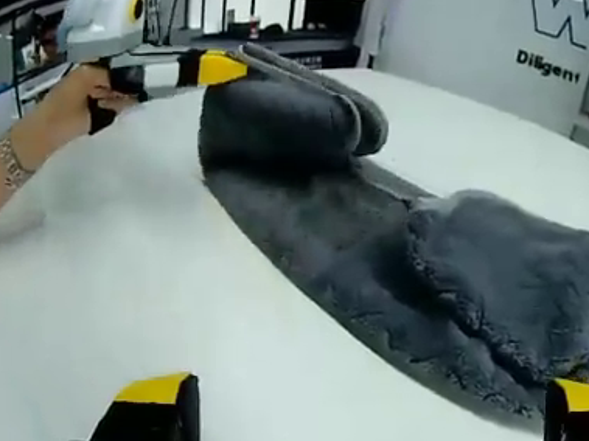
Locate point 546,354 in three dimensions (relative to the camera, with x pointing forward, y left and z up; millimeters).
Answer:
(133, -137, -77)

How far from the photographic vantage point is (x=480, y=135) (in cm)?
53.5

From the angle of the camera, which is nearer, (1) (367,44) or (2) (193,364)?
(2) (193,364)

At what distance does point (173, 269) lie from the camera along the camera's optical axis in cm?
24.7

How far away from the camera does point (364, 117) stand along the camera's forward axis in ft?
0.978

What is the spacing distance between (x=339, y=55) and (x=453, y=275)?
2.651 meters

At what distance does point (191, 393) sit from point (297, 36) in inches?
105.09

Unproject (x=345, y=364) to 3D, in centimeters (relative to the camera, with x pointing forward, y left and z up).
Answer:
(17.9, -2.8, -8.5)

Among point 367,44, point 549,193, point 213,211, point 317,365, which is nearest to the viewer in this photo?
point 317,365

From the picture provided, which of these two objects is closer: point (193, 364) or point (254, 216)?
point (193, 364)

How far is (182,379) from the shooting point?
0.319 ft

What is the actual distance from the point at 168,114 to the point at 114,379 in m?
0.536

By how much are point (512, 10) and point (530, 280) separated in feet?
8.540

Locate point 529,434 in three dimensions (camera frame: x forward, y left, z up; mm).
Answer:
(122, -127, -125)

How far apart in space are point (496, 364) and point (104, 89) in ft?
1.217

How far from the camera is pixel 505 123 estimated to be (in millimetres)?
639

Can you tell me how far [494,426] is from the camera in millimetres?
132

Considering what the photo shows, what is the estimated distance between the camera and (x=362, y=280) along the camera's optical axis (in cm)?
21.6

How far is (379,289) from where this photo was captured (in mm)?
207

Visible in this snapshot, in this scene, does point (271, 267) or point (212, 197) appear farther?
point (212, 197)

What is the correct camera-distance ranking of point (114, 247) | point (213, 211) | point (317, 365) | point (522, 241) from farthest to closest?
point (213, 211) → point (114, 247) → point (522, 241) → point (317, 365)

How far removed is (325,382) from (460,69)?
8.796 ft

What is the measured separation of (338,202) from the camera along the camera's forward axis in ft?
0.977
